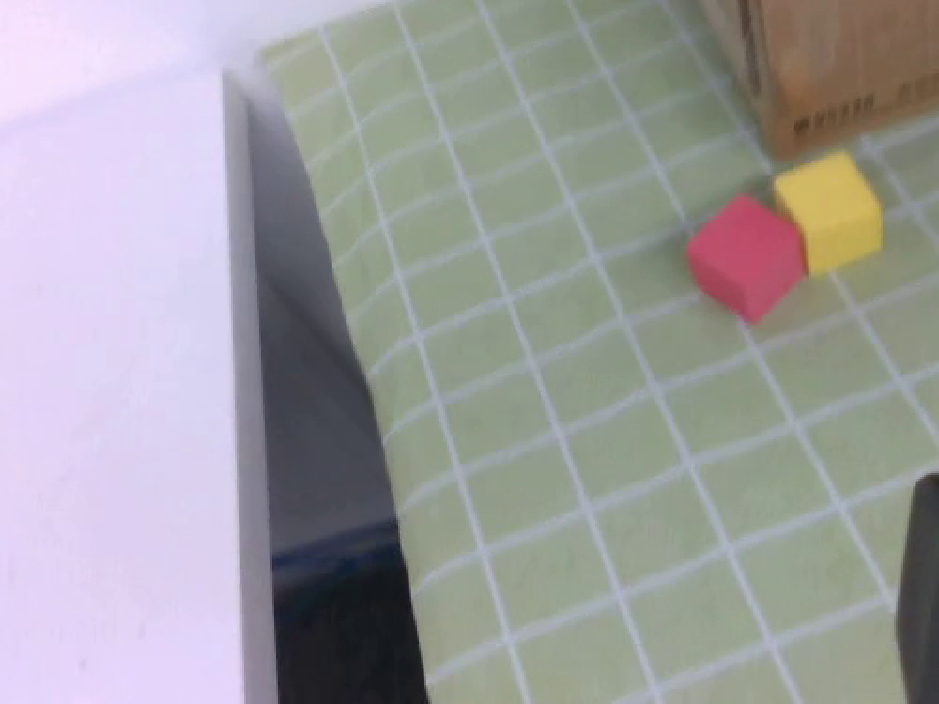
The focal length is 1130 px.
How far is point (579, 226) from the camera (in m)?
0.570
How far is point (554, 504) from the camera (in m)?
0.489
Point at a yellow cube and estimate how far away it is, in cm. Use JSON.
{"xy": [825, 196], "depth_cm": 50.0}
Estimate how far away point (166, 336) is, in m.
0.597
